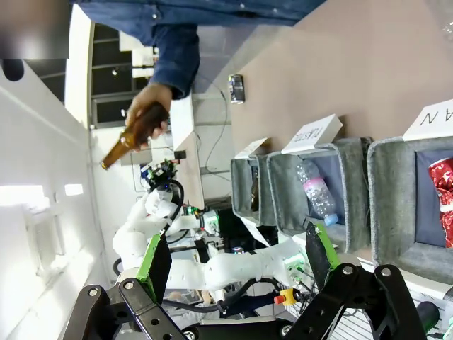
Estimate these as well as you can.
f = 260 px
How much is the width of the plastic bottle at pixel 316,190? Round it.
To grasp the plastic bottle at pixel 316,190, the gripper must open about 2in.
